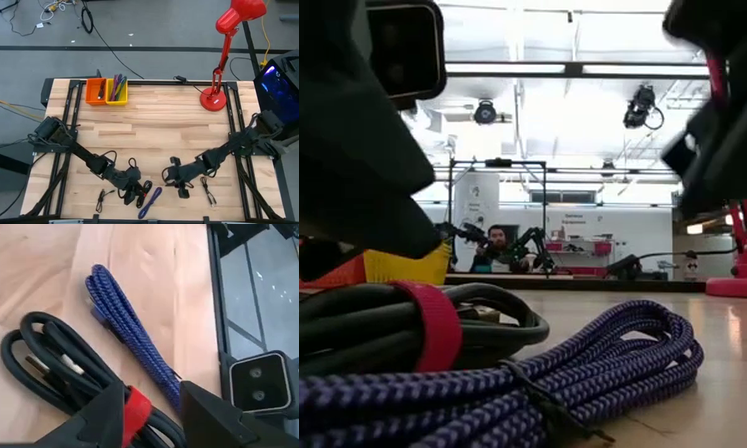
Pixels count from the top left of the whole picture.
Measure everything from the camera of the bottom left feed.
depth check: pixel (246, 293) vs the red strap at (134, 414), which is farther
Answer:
I think pixel (246, 293).
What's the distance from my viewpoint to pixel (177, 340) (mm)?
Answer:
I'd estimate 211 millimeters.
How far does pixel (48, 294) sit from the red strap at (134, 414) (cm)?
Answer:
8.5 centimeters
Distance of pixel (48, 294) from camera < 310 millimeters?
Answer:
Yes.
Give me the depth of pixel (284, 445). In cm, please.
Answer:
Depth: 5.7 centimeters.
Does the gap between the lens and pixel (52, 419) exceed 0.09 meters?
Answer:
Yes.
